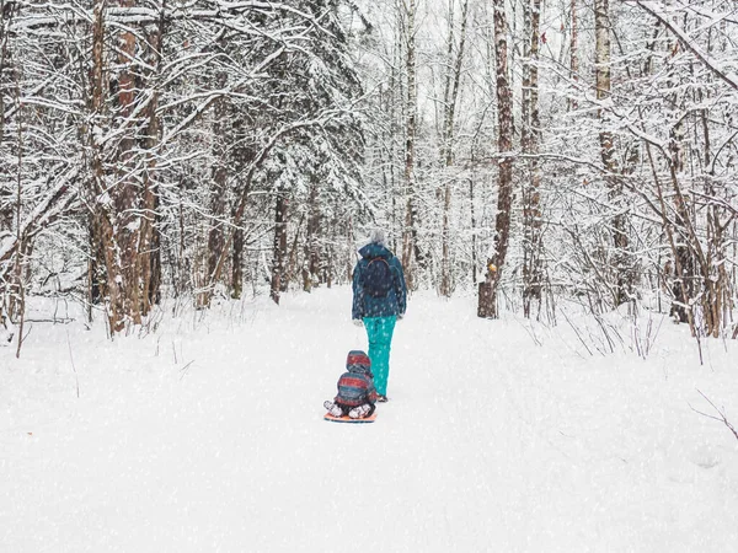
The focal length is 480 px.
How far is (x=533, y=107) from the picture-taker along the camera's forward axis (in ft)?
46.3

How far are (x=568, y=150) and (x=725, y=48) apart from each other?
2.23 m

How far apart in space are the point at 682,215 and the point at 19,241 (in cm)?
737

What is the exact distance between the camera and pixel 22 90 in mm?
6668

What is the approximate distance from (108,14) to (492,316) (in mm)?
9245

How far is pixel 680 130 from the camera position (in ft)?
23.4

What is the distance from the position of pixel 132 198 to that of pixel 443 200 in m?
20.9

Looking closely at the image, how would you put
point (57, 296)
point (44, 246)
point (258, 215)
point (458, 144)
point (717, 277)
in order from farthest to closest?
point (458, 144) > point (258, 215) > point (44, 246) > point (57, 296) > point (717, 277)

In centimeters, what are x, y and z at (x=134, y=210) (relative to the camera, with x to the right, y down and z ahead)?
(-330, -93, 674)

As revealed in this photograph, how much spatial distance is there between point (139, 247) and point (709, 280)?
305 inches

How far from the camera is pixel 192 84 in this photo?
11.8 m

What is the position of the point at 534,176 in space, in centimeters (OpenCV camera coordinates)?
(360, -218, 1041)

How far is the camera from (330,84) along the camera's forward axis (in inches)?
546

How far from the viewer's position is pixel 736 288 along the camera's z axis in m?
6.04

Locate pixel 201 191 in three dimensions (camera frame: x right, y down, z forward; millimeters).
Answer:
(-4532, -2307, 12922)

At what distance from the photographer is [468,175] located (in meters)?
19.0

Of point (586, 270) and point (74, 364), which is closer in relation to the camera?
point (74, 364)

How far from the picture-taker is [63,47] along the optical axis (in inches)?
268

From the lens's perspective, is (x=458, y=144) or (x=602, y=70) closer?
(x=602, y=70)

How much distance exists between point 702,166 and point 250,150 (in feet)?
38.0

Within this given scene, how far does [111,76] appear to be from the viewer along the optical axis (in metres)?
7.62

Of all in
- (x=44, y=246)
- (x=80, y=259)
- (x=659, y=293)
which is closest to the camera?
(x=659, y=293)

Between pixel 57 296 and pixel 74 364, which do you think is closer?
pixel 74 364
